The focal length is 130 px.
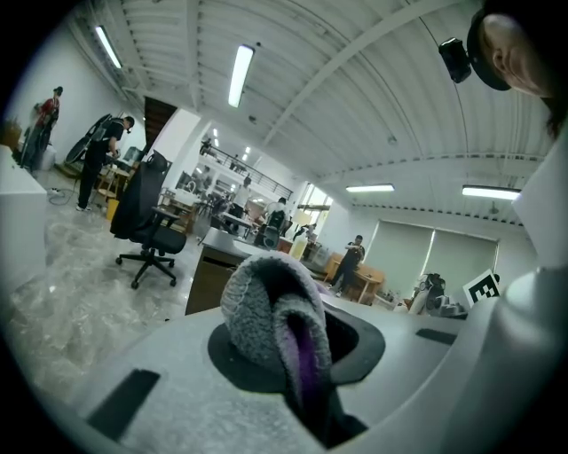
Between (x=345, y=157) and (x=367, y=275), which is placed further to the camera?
(x=367, y=275)

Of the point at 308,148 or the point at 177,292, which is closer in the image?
the point at 177,292

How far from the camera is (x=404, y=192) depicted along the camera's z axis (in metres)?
2.676

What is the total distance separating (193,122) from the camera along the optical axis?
9.388ft

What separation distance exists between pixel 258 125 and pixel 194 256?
3106 mm

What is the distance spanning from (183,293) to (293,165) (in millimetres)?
3758

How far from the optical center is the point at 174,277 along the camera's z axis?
1.132 meters

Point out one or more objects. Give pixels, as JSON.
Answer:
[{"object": "cloth", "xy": [267, 319]}]

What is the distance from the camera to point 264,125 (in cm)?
263.1

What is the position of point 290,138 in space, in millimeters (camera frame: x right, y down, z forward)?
(32, -1921, 2631)

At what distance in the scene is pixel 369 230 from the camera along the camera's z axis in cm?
428.2

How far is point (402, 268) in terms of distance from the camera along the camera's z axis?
3.104 metres

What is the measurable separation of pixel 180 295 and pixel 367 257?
487.0cm

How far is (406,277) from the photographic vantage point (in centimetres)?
292.4

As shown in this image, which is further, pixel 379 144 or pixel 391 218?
pixel 391 218

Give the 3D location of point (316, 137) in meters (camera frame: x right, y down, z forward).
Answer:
(0.563, -1.841, 2.463)

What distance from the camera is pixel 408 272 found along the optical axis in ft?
9.554

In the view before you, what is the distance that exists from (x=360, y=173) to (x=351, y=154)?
52.7 centimetres
